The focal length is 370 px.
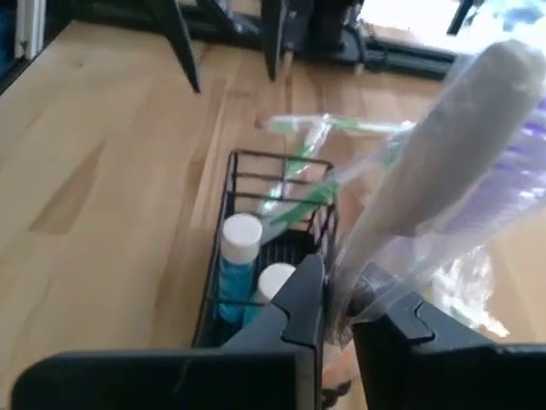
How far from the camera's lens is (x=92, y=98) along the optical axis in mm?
425

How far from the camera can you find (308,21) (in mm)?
536

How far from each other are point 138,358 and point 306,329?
0.033 metres

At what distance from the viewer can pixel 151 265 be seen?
0.301 metres

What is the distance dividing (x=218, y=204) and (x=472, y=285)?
0.239m

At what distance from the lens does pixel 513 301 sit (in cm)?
31.3

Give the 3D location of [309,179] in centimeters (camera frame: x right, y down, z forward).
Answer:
(3.9, -2.7, 38.3)

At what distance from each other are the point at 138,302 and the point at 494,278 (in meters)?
0.310

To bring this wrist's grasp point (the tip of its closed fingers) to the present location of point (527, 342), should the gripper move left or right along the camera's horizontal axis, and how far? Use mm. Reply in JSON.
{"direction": "right", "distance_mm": 193}

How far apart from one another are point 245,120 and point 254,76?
3.69 inches

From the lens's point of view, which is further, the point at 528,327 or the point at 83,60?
the point at 83,60

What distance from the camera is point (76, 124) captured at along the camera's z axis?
39.5 cm

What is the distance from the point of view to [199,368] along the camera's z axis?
1.36 inches

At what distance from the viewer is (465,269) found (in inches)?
12.39

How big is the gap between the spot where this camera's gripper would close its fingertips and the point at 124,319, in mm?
215

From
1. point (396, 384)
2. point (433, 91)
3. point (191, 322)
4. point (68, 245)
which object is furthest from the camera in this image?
point (433, 91)

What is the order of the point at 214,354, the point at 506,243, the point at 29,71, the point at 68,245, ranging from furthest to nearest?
the point at 29,71 → the point at 506,243 → the point at 68,245 → the point at 214,354

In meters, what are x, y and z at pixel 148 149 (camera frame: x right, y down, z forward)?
(-0.125, -0.056, 0.383)

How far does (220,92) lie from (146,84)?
87 mm

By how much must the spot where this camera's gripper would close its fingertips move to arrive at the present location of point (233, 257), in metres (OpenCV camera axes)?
(-0.042, 0.012, 0.103)

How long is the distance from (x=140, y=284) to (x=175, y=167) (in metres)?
0.128

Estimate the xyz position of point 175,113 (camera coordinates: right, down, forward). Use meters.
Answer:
(-0.109, -0.104, 0.425)

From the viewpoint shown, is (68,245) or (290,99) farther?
(290,99)

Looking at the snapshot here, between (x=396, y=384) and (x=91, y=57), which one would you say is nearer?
(x=396, y=384)

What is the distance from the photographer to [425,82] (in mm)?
546

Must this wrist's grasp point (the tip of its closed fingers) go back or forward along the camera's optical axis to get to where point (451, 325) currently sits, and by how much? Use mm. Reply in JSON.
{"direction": "back", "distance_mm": 46}

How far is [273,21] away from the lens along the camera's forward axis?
0.201m
